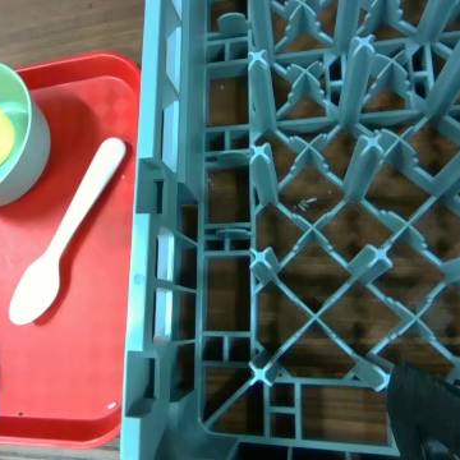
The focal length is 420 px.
**Question:** Fingertips: closer than 4 inches to the spoon? True or false?
**Answer:** False

